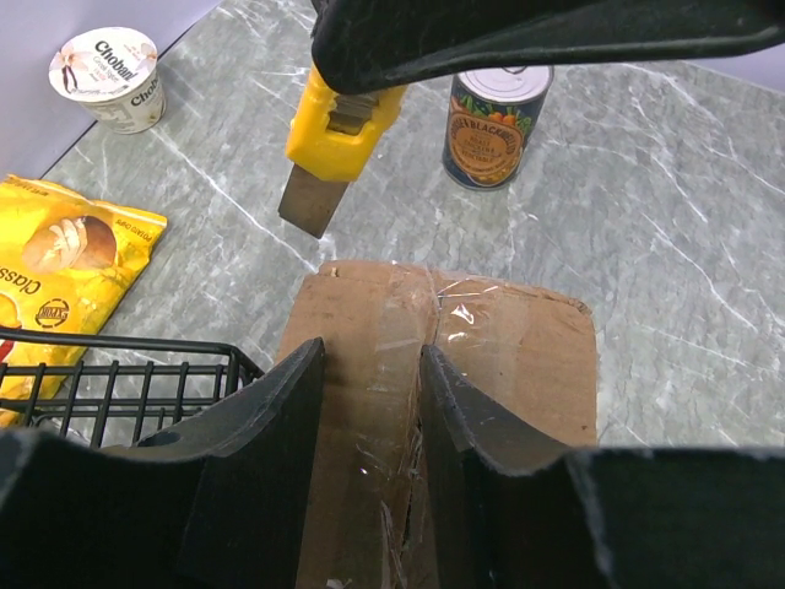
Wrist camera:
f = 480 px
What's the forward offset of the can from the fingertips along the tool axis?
0.247 meters.
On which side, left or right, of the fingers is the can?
Right.
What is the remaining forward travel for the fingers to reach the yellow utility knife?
0.027 meters.
